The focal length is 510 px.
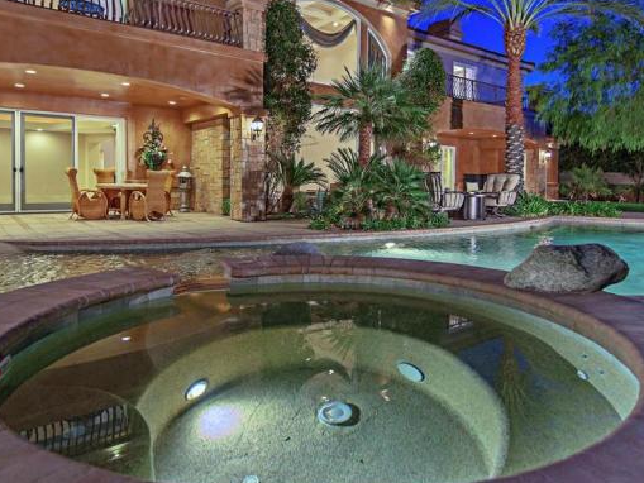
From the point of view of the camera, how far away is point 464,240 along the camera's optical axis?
9524mm

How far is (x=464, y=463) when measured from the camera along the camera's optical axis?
219 centimetres

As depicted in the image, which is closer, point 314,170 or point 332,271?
point 332,271

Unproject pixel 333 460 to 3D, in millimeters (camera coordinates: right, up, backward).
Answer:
(50, -897, -2215)

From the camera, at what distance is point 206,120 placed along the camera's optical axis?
43.1 ft

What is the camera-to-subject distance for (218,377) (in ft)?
10.0

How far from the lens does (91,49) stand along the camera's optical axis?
946 cm

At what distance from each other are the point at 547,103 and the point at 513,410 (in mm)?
15510

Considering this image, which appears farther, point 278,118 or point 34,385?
point 278,118

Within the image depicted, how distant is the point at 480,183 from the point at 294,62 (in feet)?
32.2

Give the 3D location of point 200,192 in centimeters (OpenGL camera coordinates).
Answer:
(-328, 138, -1379)

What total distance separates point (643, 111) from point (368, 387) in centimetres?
1394

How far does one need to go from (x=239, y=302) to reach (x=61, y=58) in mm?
7356

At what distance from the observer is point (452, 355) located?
11.1ft

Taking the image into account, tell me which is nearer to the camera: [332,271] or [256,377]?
[256,377]

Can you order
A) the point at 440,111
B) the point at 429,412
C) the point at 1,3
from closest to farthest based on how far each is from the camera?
the point at 429,412 → the point at 1,3 → the point at 440,111

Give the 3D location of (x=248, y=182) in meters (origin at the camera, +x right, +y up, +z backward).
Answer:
(-1.67, 1.40, -11.58)

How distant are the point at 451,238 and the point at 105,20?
25.7 ft

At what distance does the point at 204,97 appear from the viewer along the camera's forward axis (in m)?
11.0

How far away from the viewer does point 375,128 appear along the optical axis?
38.0 ft

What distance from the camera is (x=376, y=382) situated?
3000 mm

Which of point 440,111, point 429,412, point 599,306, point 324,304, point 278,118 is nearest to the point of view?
point 429,412

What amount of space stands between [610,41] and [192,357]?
14.8 metres
